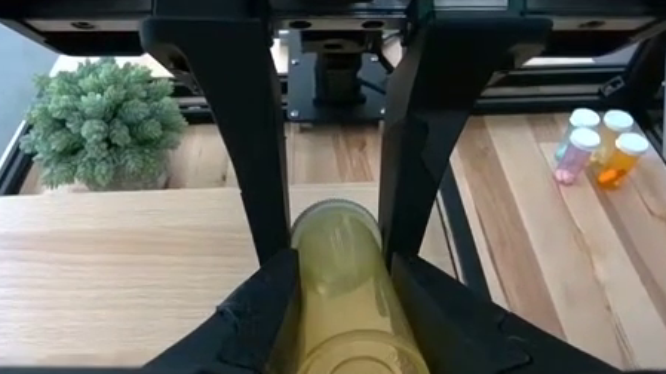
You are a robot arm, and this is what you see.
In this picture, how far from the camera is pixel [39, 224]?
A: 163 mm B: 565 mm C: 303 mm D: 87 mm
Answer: C
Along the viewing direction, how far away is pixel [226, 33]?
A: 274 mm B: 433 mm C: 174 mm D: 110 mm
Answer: D
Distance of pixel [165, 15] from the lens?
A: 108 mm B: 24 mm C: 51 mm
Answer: A
